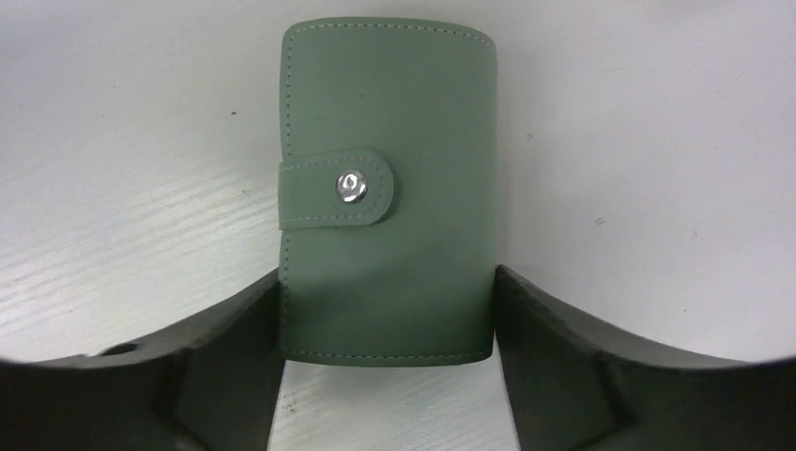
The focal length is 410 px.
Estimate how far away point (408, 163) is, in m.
0.12
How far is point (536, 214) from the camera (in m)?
0.15
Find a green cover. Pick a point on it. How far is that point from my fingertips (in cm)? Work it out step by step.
Where the fingertips would meet: pixel (391, 272), depth ≈ 15.0 cm
Green cover: pixel (390, 79), depth ≈ 11.7 cm
Ahead = object depth - fingertip depth = 11.7 - 15.0 = -3.3 cm
Right of the fingertips ≈ 0.0 cm
Down from the fingertips ≈ -5.9 cm
Distance = √(ahead² + right² + down²) = √((-3.3)² + 0.0² + (-5.9)²) = 6.8 cm
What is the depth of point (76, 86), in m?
0.15
